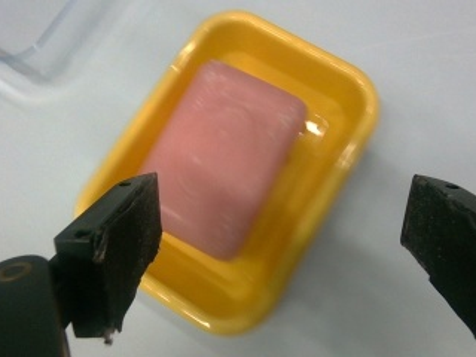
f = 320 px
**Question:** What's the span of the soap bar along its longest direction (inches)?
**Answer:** Around 3.0in, longest side.

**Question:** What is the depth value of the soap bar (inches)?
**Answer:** Maybe 5.2in.

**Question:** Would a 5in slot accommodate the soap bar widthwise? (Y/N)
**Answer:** Y

